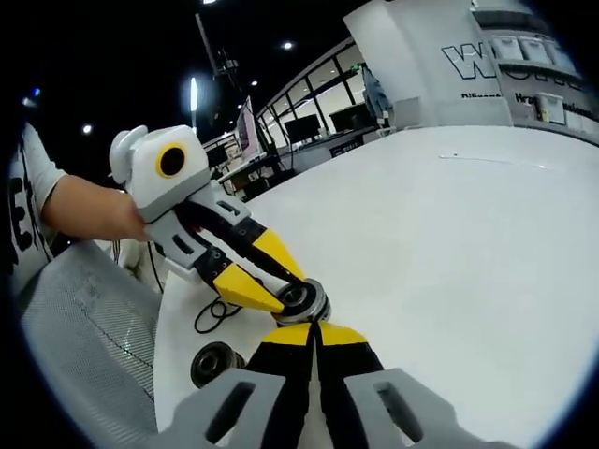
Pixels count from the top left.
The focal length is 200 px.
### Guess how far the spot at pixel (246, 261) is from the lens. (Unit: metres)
Approximately 0.252 metres.

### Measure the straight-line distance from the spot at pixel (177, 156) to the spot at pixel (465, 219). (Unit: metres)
They're about 0.265 metres apart.

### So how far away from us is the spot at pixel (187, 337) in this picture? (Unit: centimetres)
15.4 centimetres, roughly.

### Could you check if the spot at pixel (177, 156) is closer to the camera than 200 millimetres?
yes

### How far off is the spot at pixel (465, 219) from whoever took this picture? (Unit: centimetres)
It's 15.1 centimetres away.

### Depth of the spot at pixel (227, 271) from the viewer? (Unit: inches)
Its depth is about 4.9 inches.

